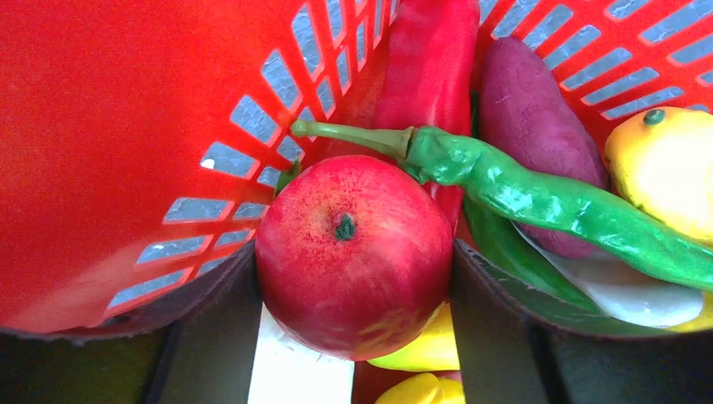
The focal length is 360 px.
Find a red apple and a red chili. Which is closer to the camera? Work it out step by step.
Red apple: at (353, 253), depth ≈ 11.0 cm
Red chili: at (429, 59), depth ≈ 15.9 cm
Compare the depths: 11.0 < 15.9
Answer: red apple
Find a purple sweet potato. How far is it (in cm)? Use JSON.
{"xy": [538, 118], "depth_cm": 15.9}
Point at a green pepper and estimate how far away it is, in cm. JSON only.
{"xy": [547, 198], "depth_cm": 14.2}
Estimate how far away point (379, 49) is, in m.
0.18
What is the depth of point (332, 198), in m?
0.11
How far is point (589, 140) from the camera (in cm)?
16.0
